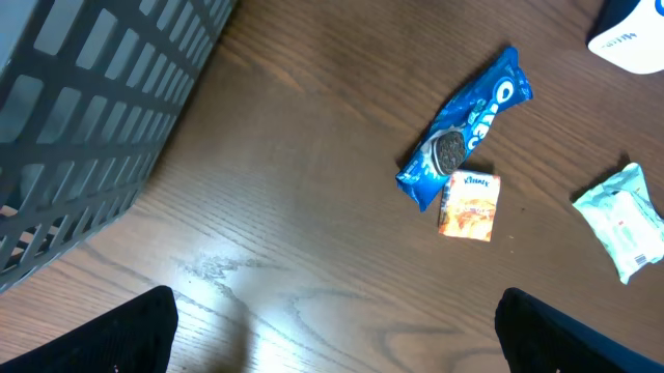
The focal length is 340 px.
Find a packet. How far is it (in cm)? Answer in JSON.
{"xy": [499, 89], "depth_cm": 33.8}
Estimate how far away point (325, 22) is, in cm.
35.3
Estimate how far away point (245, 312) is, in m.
0.371
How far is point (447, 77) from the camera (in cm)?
37.4
